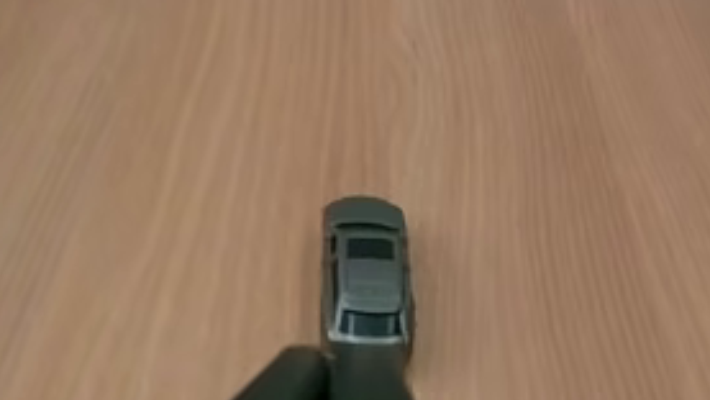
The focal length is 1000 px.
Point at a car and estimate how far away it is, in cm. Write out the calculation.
Position in the image: (367, 234)
Edge pixels: (324, 275), (408, 275)
Apparent span = 408 - 324 = 84 px
Physical span ~ 2.4 cm
Depth = focal length * physical span / apparent span = 1000 * 2.4 / 84 = 28.6 cm
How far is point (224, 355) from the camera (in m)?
0.282
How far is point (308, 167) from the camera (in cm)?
35.5
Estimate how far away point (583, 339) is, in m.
0.300
